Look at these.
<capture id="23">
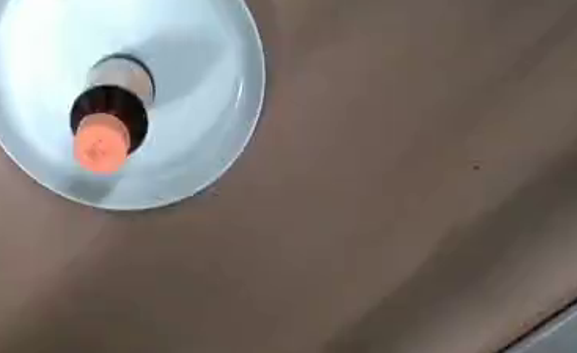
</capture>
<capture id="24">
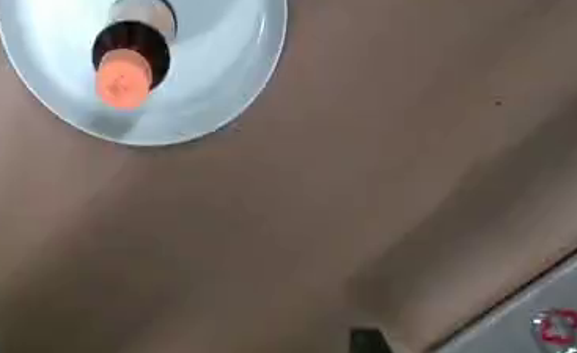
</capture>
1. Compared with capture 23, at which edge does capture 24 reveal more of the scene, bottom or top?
bottom
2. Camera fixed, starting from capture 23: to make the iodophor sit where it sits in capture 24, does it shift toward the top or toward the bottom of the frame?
toward the top
